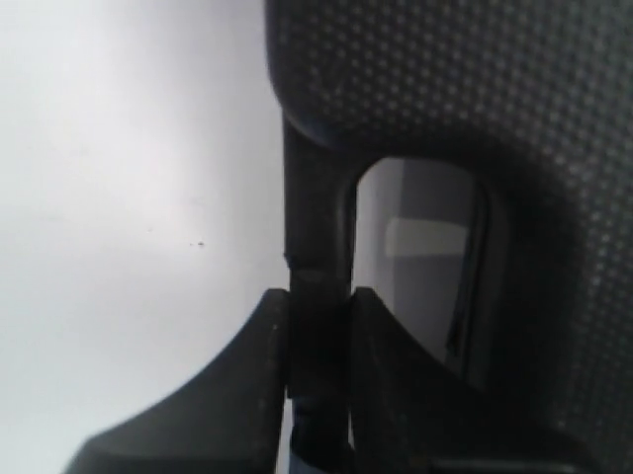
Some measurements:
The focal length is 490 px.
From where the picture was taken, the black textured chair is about three inches away.
